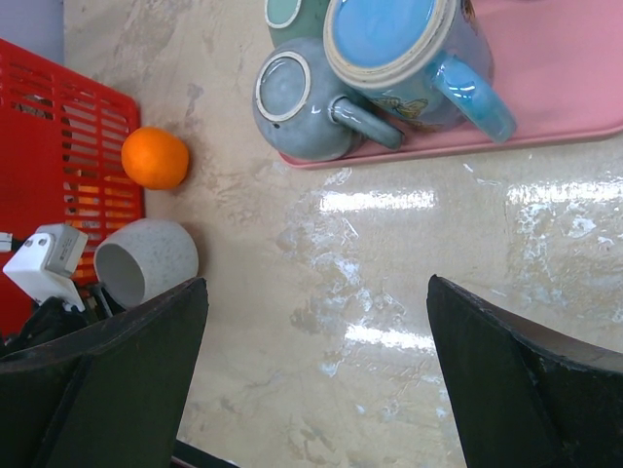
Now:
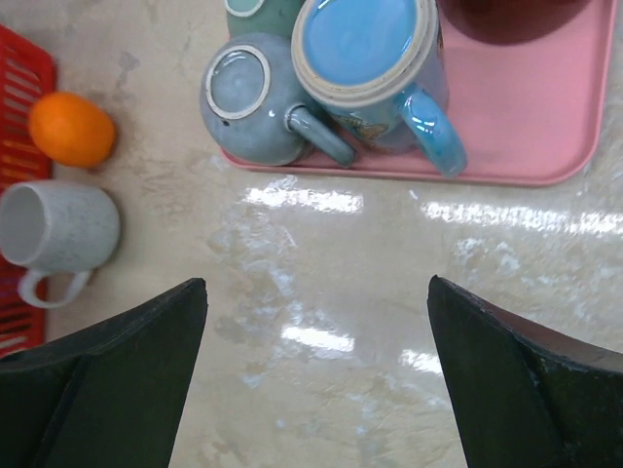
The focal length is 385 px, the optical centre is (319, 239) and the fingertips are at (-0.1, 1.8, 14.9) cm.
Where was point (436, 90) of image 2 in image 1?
[471, 55]
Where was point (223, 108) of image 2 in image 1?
[272, 113]
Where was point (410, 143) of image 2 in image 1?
[457, 116]
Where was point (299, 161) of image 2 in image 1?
[351, 152]
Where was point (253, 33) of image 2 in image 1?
[292, 40]
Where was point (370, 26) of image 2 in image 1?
[392, 6]
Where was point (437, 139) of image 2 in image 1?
[475, 102]
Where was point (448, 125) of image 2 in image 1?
[487, 88]
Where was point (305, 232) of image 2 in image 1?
[365, 221]
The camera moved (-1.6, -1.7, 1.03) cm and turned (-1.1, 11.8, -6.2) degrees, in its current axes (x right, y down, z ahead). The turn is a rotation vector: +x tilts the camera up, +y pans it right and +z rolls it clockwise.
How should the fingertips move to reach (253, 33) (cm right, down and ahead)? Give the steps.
In image 1: (292, 40)
Lens distortion: small
Corrected for the turn = (292, 40) rotated by (1.1, -11.8, 6.2) degrees = (233, 18)
Disparity in x = 233 − 253 = -20 px
Pixels from centre = 233 − 319 = -86 px
Depth = (focal length × move right − pixels from centre × move ahead) ÷ disparity = (385 × (-1.6) − (-86) × 1.03) ÷ (-20) = (-616 − (-88.58)) ÷ (-20) = -527.42 ÷ (-20) = 26.4 cm
Right of the camera ≈ -4.6 cm
Down from the camera ≈ -14.3 cm
From the fingertips = (right, down, depth) − fingertips = (-4.6, -14.3, 26.4) − (-0.1, 1.8, 14.9) = (-4.5, -16.1, 11.5) cm
Between the fingers? no
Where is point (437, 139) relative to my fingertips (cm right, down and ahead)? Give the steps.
In image 1: (475, 102)
Lens distortion: small
Corrected for the turn = (475, 102) rotated by (1.1, -11.8, 6.2) degrees = (403, 115)
Disparity in x = 403 − 437 = -34 px
Pixels from centre = 403 − 319 = 84 px
Depth = (focal length × move right − pixels from centre × move ahead) ÷ disparity = (385 × (-1.6) − 84 × 1.03) ÷ (-34) = (-616 − 86.52) ÷ (-34) = -702.52 ÷ (-34) = 20.7 cm
Right of the camera = (x − centre x) × depth ÷ focal length = (437 − 319) × 20.7 ÷ 385 = 6.3 cm
Down from the camera = (y − centre y) × depth ÷ focal length = (139 − 239) × 20.7 ÷ 385 = -5.4 cm
From the fingertips = (right, down, depth) − fingertips = (6.3, -5.4, 20.7) − (-0.1, 1.8, 14.9) = (6.4, -7.2, 5.8) cm
Between the fingers? no
